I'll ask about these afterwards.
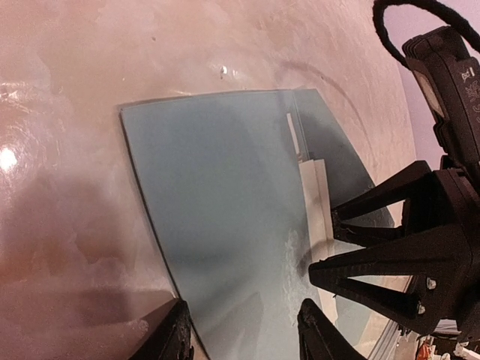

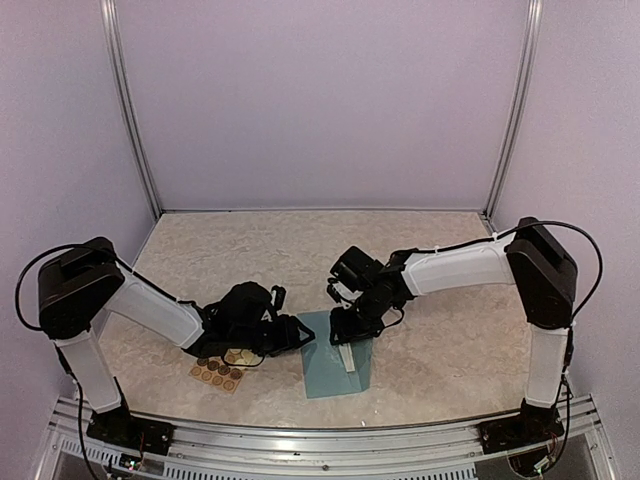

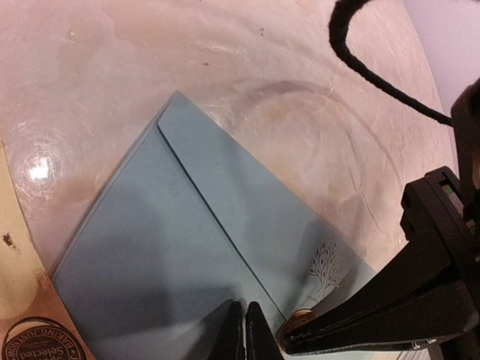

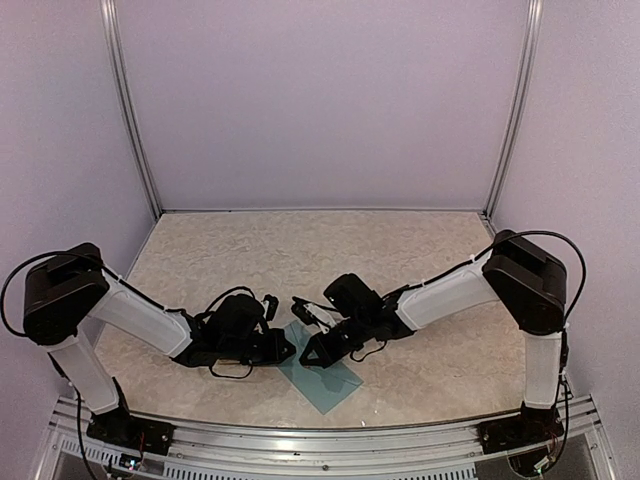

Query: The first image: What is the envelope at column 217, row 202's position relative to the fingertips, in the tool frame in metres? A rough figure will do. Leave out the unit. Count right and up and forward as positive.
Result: [-0.01, +0.03, +0.03]
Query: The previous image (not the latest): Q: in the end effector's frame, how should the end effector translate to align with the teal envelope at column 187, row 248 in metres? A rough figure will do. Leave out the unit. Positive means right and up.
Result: [-0.02, +0.03]
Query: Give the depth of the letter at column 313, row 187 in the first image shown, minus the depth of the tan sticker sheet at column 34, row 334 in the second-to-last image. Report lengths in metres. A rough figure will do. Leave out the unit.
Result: 0.11
